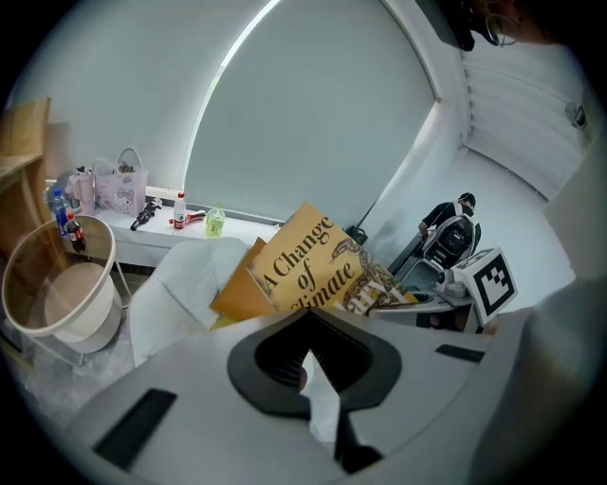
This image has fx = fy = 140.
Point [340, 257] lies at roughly 19 cm from the camera.
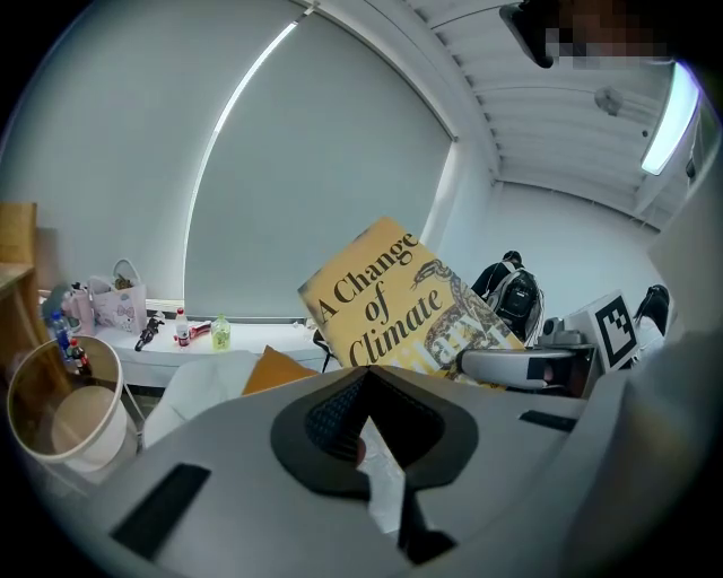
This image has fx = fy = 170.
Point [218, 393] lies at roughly 46 cm from the camera.
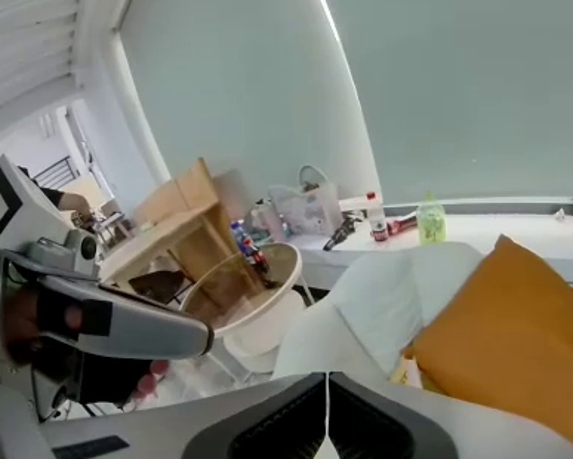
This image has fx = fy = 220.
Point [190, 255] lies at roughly 171 cm from the camera.
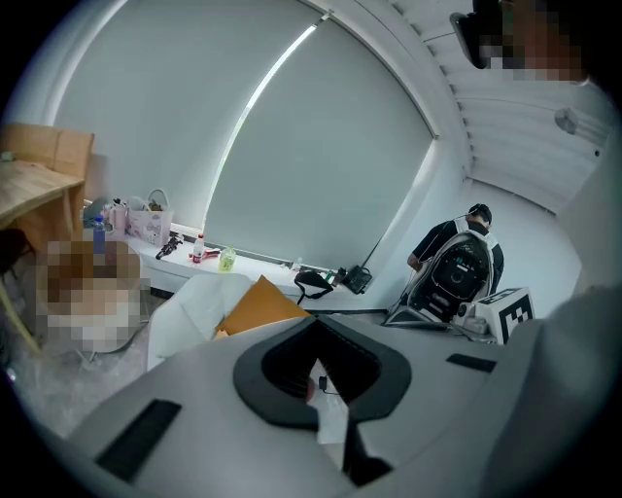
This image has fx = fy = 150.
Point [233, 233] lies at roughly 98 cm from the camera.
